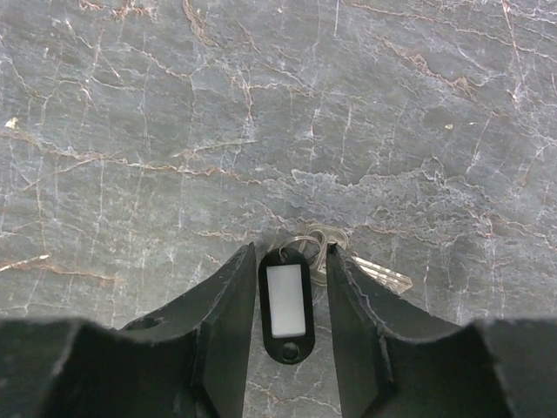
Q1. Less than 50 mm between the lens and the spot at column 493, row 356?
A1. Yes.

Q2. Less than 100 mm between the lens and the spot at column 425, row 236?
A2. No.

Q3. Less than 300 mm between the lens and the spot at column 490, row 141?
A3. Yes.

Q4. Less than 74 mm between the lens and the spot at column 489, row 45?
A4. No.

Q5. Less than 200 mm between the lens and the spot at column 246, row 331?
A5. Yes.

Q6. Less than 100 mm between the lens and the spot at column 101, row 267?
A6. No.

